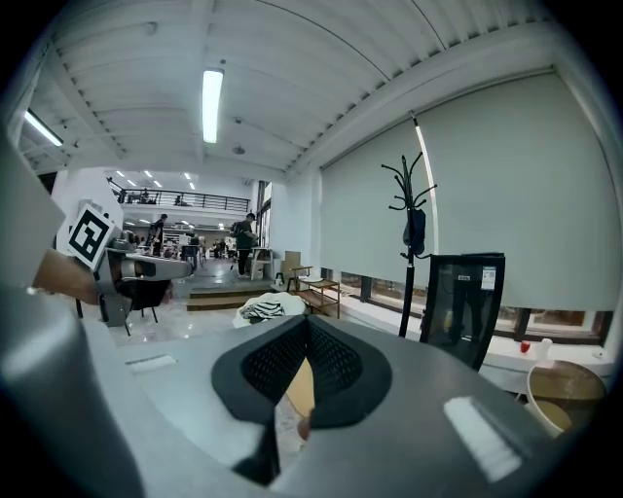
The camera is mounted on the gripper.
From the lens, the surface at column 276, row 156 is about 254.7 cm away.
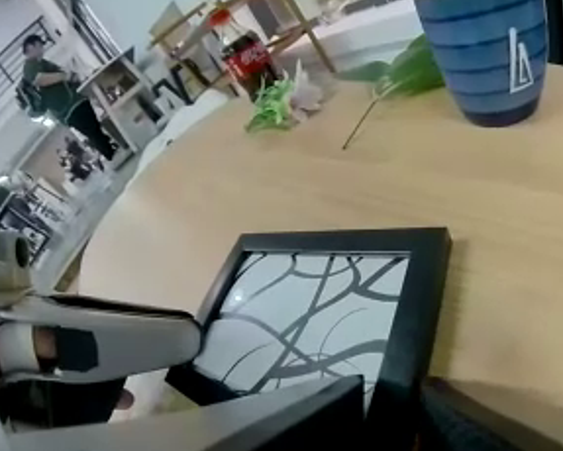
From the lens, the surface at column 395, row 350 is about 10.1 cm away.
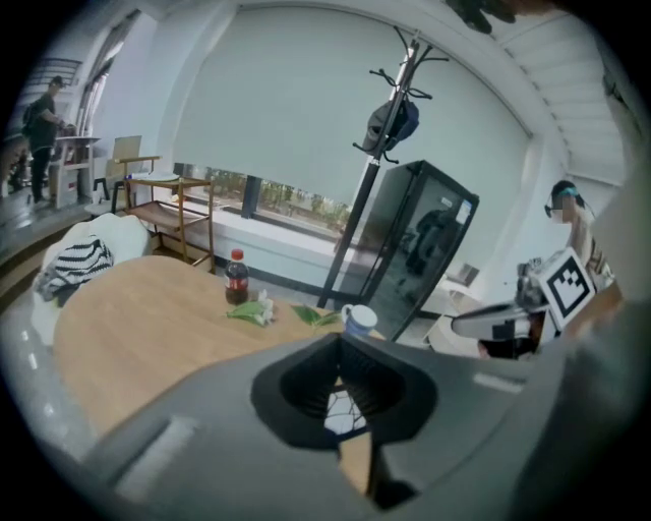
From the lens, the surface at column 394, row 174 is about 71.2 cm away.
